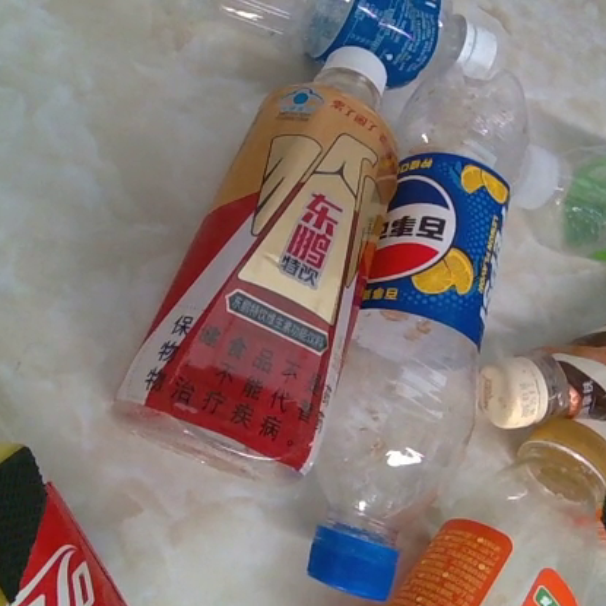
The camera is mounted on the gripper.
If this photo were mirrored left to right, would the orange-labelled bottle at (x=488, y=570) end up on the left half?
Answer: yes
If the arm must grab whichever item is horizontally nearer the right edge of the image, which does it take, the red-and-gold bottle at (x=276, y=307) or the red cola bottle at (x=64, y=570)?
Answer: the red-and-gold bottle
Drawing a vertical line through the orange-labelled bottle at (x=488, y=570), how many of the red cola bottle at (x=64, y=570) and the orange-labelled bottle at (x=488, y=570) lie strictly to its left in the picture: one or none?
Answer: one
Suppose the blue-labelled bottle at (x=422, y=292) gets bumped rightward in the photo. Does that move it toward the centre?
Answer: no
